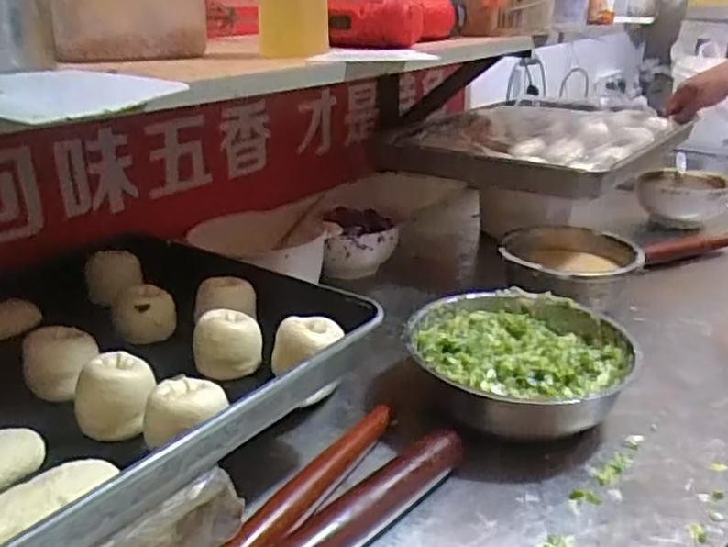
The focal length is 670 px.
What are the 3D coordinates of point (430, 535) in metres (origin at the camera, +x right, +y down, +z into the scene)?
(0.055, 0.218, 0.554)

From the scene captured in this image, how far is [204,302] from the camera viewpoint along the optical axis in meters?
0.65

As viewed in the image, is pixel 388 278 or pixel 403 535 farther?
pixel 388 278

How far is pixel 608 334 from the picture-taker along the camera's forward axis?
2.441 feet

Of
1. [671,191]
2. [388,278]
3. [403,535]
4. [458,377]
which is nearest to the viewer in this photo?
[403,535]

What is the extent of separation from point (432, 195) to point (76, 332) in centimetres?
81.6

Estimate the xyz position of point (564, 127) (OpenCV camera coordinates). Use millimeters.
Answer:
(367, -268, 1219)

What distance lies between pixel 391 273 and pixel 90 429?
0.61 metres

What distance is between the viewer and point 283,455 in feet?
2.10

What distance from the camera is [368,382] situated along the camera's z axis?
0.81 m

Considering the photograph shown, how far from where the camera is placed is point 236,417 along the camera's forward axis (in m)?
0.47

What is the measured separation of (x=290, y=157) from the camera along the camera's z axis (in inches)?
44.78

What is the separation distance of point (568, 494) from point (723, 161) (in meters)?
1.51

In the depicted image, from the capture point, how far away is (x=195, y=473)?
456 mm

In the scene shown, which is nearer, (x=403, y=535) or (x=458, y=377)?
(x=403, y=535)

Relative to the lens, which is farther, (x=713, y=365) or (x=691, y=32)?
(x=691, y=32)

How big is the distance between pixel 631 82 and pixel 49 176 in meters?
2.20

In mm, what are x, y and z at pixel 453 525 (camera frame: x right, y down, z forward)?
(76, 214, 566)

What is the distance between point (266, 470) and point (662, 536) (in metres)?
0.34

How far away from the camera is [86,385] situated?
0.49 m

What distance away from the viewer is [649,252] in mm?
1123

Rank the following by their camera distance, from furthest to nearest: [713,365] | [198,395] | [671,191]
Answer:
[671,191] → [713,365] → [198,395]

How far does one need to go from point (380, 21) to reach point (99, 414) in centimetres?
48.7
